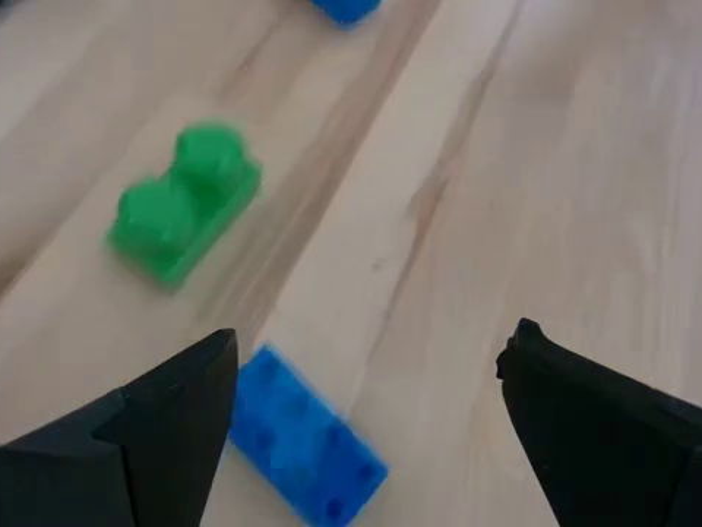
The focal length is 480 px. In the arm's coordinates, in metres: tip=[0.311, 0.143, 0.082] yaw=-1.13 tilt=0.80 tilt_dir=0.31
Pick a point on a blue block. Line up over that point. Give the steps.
Blue block: pixel (322, 467)
Where the gripper would land: (327, 392)
Offset right in the picture ≈ -0.003 m
Offset up in the picture ≈ -0.024 m
Picture right, in the arm's axes = (cos(yaw), sin(yaw)) = (cos(-1.13), sin(-1.13)) = (0.427, -0.904)
Picture up, in the arm's axes = (-sin(yaw), cos(yaw)) = (0.904, 0.427)
Move = offset right × picture right + offset up × picture up = -0.003 × (0.427, -0.904) + (-0.024) × (0.904, 0.427) = (-0.023, -0.008) m
Goal = tip + move = (0.311, 0.143) + (-0.023, -0.008) = (0.288, 0.135) m
Distance to move = √((-0.023)² + (-0.008)²) = 0.024 m
Already lined up (within 0.02 m)? 0.024 ≥ 0.02, so no
